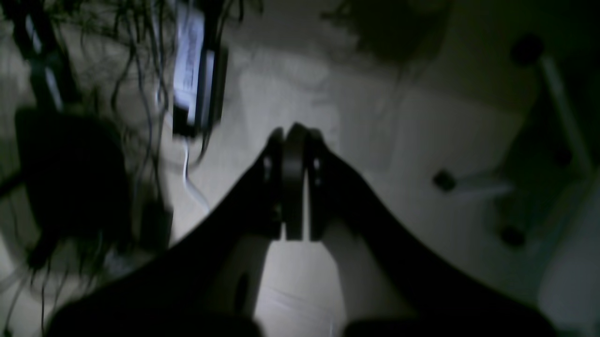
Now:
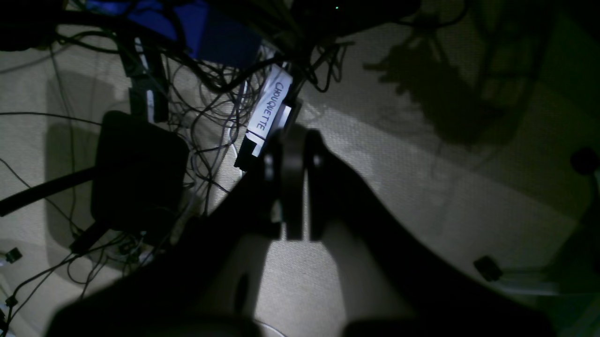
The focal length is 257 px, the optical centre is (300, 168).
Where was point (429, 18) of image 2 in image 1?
out of view
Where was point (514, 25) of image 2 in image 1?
out of view
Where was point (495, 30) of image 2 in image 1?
out of view
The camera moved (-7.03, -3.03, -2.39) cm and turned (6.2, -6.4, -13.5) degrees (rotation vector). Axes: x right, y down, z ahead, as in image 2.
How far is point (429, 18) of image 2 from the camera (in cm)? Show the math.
Match in image 1: out of view, so can't triangulate
Estimated depth ≈ 58.6 cm
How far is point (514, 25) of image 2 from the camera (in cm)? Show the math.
Match in image 1: out of view, so can't triangulate
Estimated depth ≈ 57.1 cm
